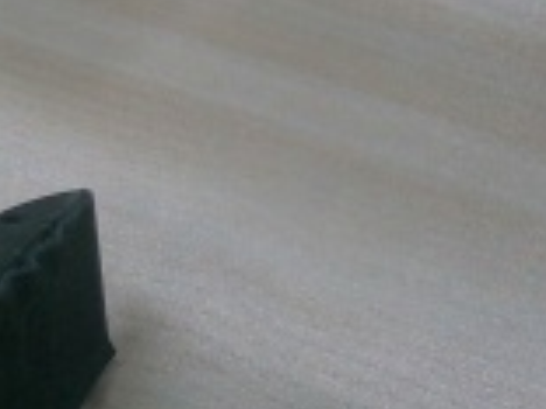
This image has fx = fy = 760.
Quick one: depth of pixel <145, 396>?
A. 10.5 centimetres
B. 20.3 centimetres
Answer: A
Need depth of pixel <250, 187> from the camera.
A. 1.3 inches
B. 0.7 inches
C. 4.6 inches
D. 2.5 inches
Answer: C
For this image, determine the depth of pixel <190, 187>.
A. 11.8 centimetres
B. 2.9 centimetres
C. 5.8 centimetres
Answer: A
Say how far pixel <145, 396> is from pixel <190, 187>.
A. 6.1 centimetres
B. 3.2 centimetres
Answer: B
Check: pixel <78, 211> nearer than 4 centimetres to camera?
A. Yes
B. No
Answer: B
